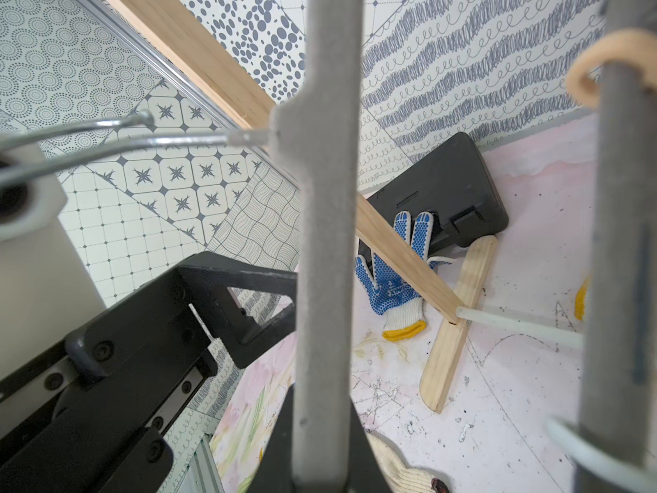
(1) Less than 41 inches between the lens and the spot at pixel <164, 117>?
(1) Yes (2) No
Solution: (1)
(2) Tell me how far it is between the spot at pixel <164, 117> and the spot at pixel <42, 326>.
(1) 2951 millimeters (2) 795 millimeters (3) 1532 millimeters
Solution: (2)
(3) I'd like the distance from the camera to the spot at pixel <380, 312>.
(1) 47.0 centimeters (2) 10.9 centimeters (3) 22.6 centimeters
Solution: (1)
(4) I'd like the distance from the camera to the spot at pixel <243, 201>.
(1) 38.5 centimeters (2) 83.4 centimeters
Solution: (2)
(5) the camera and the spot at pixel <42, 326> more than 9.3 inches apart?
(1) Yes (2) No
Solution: (2)
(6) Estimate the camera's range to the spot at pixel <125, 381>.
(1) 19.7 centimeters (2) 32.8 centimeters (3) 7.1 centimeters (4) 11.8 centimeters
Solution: (4)
